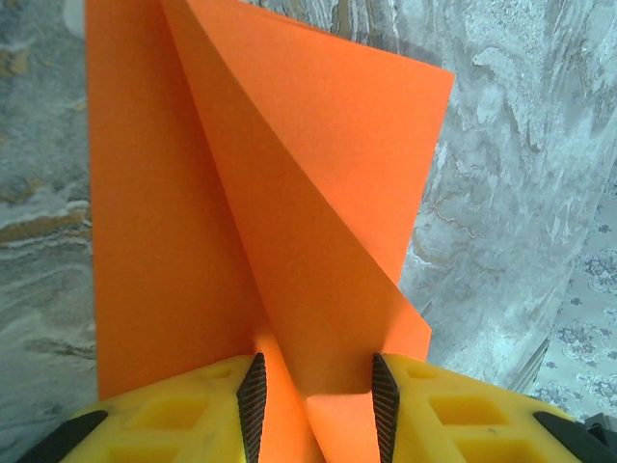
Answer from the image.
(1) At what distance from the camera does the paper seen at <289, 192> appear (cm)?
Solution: The camera's distance to the paper seen at <289, 192> comes out to 7.2 cm.
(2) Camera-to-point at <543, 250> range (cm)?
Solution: In camera coordinates, the point at <543, 250> has a depth of 32.1 cm.
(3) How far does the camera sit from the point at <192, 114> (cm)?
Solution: In camera coordinates, the point at <192, 114> has a depth of 6.0 cm.
